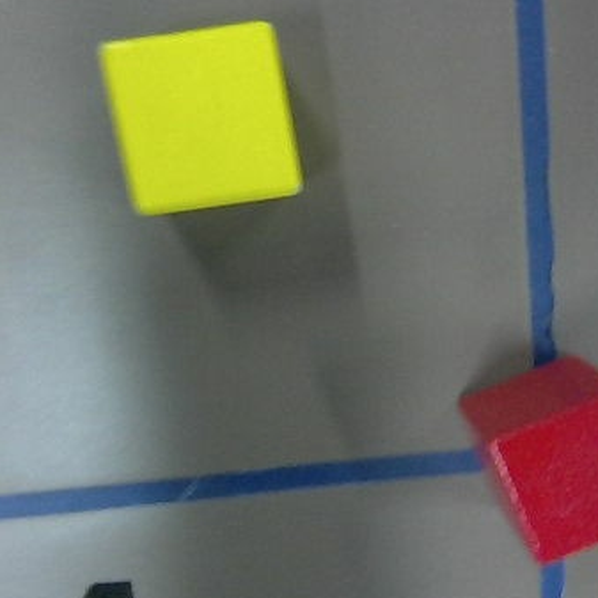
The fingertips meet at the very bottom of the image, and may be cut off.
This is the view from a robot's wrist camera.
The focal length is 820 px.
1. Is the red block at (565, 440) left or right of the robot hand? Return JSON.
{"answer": "right"}
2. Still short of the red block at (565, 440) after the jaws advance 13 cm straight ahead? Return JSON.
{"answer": false}
